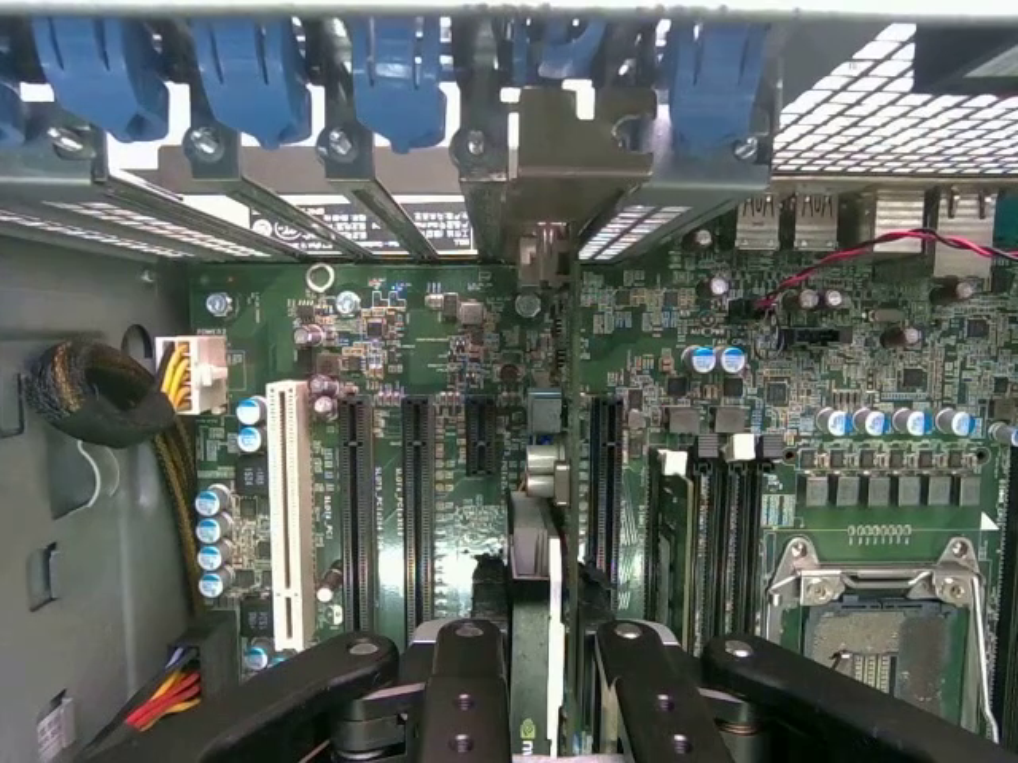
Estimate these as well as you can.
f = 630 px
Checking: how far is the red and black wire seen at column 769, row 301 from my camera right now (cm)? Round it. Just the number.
18
